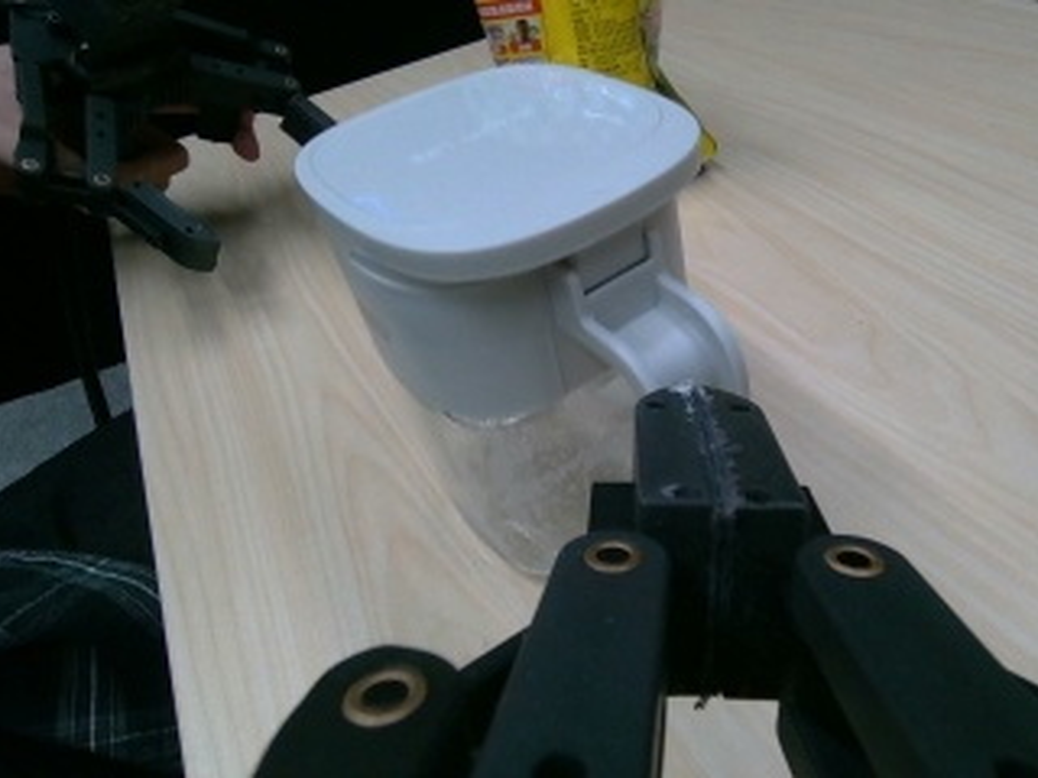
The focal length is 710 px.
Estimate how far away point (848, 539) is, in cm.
7.5
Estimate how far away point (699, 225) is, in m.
0.330
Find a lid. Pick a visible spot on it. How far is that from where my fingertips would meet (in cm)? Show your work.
Where the fingertips would meet: pixel (676, 442), depth ≈ 11.2 cm
Lid: pixel (504, 166), depth ≈ 15.0 cm
Ahead = object depth - fingertip depth = 15.0 - 11.2 = 3.8 cm
Right of the fingertips ≈ -3.3 cm
Down from the fingertips ≈ -5.6 cm
Straight-line distance = sqrt(ahead^2 + right^2 + down^2) = sqrt(3.8^2 + (-3.3)^2 + (-5.6)^2) = 7.5 cm
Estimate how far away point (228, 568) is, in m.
0.223
